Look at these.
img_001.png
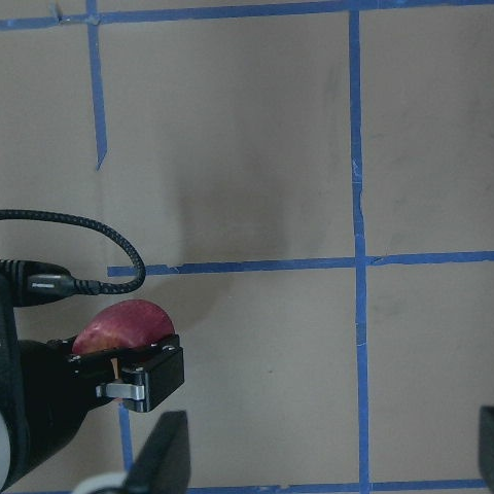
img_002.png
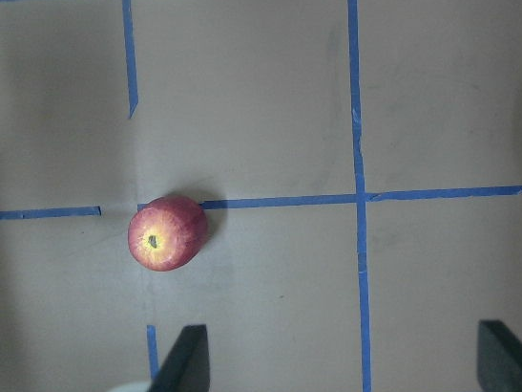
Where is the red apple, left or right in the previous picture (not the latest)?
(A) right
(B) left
B
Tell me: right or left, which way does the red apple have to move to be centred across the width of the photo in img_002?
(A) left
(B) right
B
